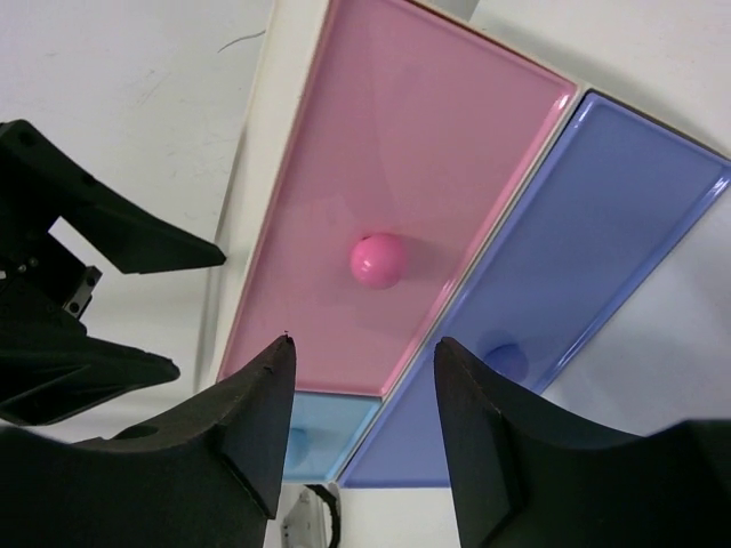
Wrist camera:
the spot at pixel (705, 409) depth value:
6 inches
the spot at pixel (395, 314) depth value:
7 inches
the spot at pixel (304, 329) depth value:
7 inches
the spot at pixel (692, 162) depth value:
6 inches
